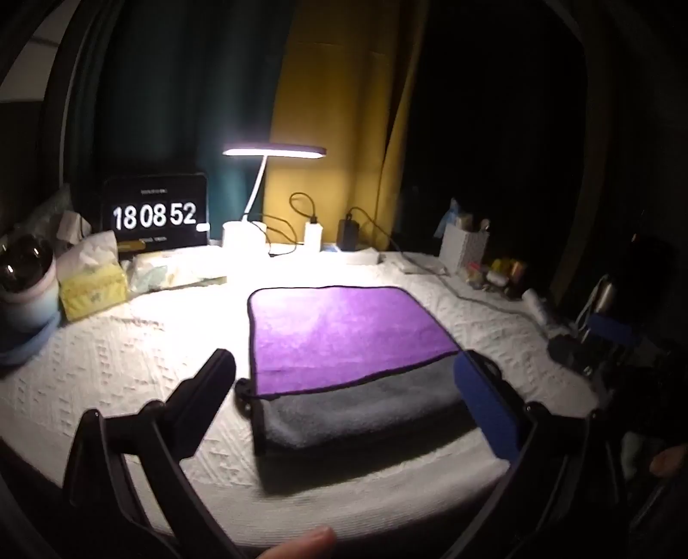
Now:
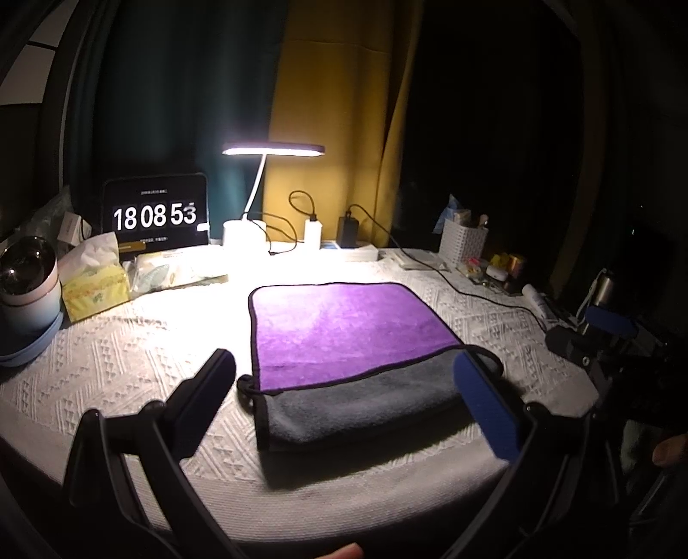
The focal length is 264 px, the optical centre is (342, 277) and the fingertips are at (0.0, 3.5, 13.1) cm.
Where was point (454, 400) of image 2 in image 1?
[453, 407]
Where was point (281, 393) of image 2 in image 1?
[277, 398]
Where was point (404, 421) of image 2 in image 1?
[402, 428]
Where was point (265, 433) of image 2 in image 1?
[261, 438]
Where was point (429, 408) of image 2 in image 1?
[428, 415]
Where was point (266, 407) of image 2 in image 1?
[262, 412]
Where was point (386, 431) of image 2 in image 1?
[383, 438]
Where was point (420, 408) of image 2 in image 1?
[418, 415]
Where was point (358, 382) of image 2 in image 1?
[356, 388]
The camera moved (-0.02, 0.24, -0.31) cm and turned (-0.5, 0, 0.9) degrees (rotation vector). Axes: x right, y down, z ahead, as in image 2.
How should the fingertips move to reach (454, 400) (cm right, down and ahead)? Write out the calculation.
Match in image 1: (453, 407)
Lens distortion: too large to triangulate
Depth by eye ~ 24.7 cm
Right of the camera ~ 12.2 cm
Down from the camera ~ 13.4 cm
Offset = (right, down, depth) - fingertips = (12.2, 13.4, 24.7) - (0.0, 3.5, 13.1) = (12.2, 9.9, 11.6) cm
Between the fingers? no
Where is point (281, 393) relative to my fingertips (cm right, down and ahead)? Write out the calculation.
Match in image 1: (277, 398)
Lens distortion: too large to triangulate
Depth by eye ~ 24.0 cm
Right of the camera ~ -6.1 cm
Down from the camera ~ 11.6 cm
Offset = (right, down, depth) - fingertips = (-6.1, 11.6, 24.0) - (0.0, 3.5, 13.1) = (-6.1, 8.1, 10.9) cm
Between the fingers? no
